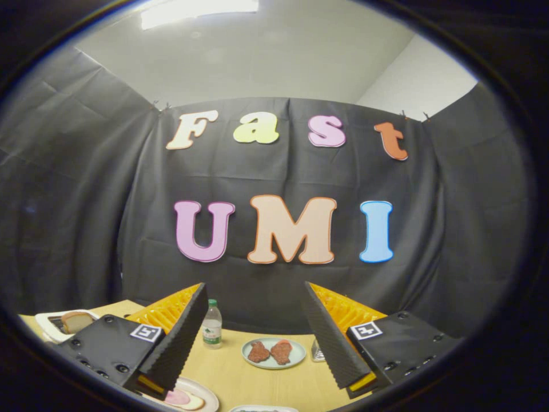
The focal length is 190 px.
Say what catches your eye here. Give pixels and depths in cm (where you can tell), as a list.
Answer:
- pink slice (179,397)
- wooden table (231,372)
- small water bottle (211,324)
- white toaster (60,327)
- small glass shaker (317,350)
- pale plate (273,352): 40.9 cm

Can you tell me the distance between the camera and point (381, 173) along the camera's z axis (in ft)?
2.601

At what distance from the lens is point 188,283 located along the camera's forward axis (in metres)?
0.706

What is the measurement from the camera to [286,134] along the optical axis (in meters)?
0.856

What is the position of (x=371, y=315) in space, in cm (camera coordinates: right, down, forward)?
(5.9, 7.2, 8.0)

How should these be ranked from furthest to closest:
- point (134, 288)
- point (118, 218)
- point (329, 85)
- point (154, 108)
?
point (329, 85) → point (154, 108) → point (118, 218) → point (134, 288)

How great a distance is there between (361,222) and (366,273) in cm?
25.5

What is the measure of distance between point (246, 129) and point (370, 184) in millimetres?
688

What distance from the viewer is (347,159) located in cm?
81.4

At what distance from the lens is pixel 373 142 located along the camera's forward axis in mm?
831

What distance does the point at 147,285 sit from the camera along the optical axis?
687mm

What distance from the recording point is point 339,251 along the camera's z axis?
719 millimetres

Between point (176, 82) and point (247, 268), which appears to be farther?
point (176, 82)

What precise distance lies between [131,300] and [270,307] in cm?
70.9

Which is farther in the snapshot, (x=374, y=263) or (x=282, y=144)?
(x=282, y=144)

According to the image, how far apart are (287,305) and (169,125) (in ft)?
4.315

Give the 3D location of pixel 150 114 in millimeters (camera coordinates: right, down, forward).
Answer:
(-847, -753, 945)

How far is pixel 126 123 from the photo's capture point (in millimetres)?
788
